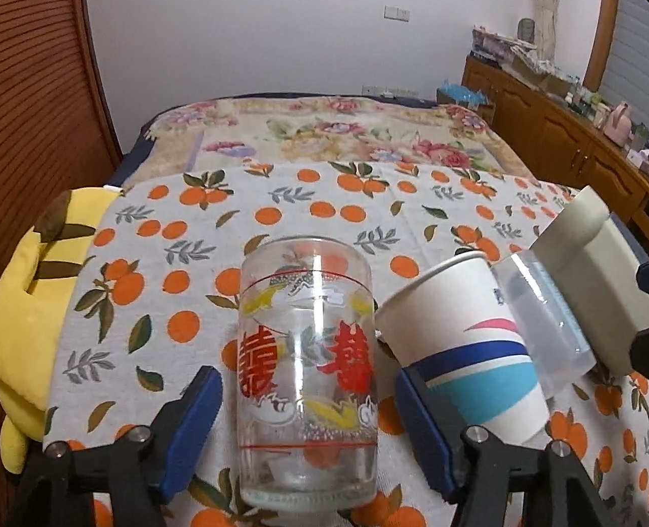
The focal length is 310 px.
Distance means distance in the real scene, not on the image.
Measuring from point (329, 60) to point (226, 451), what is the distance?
2.08 meters

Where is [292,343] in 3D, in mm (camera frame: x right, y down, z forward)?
(-11, 27, 102)

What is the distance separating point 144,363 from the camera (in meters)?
0.14

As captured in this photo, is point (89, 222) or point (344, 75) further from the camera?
point (344, 75)

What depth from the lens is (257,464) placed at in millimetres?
85

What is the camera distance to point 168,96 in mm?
1573

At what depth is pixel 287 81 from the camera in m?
1.72

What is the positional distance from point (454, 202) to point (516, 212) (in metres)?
0.08

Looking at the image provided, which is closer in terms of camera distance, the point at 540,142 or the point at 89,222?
the point at 89,222

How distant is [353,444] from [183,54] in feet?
6.69

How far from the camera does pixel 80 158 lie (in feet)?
2.14

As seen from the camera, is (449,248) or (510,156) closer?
(449,248)

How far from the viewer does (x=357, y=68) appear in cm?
173.8

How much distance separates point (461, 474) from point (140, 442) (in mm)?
84

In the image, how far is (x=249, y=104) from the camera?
3.405 feet

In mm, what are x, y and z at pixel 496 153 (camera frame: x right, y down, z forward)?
(638, -419, 975)

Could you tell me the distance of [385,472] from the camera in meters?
0.12
